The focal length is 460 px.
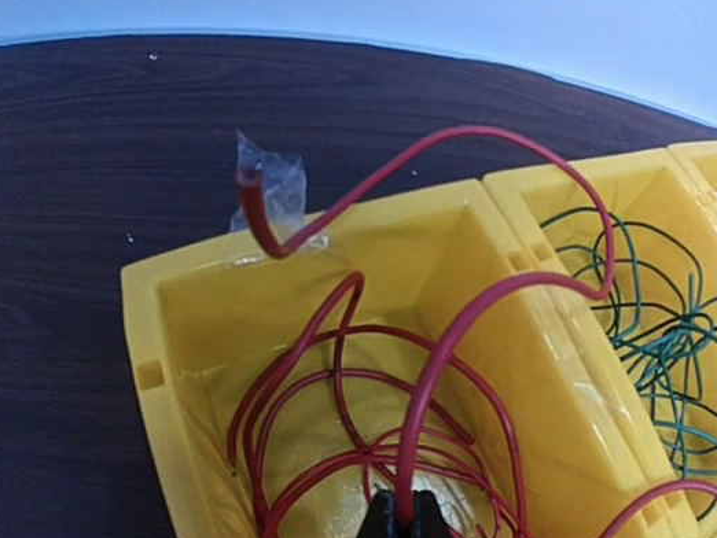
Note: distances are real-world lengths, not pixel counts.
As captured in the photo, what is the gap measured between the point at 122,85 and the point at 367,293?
0.231 meters

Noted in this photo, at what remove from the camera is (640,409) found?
0.380 feet

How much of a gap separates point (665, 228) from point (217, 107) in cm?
26.1

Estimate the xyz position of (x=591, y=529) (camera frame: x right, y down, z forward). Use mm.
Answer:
(72, 83, 117)

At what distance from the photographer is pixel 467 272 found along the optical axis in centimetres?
15.6

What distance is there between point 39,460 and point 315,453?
12.1 centimetres

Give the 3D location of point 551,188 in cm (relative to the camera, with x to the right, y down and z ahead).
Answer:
(7.2, -3.0, 16.0)

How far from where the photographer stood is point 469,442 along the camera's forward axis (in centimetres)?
17.8

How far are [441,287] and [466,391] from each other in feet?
0.146

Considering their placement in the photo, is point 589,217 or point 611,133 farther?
point 611,133

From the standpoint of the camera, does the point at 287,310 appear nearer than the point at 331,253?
No

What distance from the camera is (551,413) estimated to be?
12.8 centimetres

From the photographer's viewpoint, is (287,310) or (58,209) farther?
(58,209)

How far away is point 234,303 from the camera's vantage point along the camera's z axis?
142 millimetres

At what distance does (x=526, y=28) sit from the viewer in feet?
1.106

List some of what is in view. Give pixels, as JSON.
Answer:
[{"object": "red cable", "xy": [422, 395]}, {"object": "green cable", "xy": [662, 341]}]

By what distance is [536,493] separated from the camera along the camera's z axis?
0.466 feet

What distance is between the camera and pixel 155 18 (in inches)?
12.81
